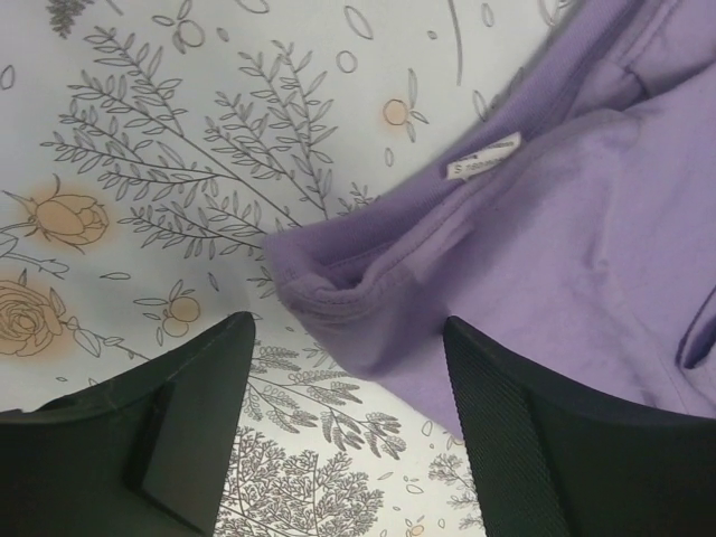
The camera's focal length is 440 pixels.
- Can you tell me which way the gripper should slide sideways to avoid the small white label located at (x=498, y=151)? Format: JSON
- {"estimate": "left"}
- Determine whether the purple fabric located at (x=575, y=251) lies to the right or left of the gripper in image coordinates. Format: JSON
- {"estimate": "right"}
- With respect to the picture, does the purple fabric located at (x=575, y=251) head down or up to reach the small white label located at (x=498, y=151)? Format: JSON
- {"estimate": "up"}
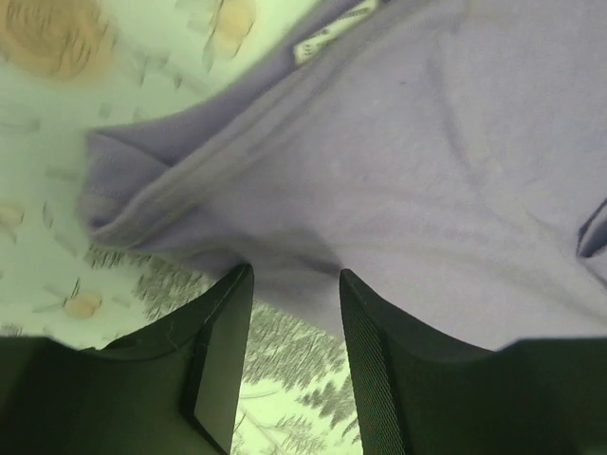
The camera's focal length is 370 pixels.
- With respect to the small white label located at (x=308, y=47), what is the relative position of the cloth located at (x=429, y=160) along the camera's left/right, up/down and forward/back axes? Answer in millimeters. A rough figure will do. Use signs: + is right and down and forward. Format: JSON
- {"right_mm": 47, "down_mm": 30, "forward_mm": 27}
